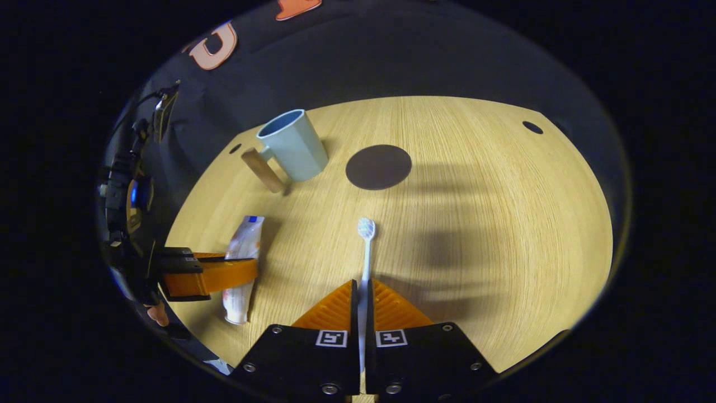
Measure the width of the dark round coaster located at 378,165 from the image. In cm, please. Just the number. 9.1
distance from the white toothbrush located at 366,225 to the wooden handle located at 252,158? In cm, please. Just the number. 15.5
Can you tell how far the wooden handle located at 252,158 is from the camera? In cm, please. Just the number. 17.2
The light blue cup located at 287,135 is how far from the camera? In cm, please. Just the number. 18.2
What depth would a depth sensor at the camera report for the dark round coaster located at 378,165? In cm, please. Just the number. 23.9
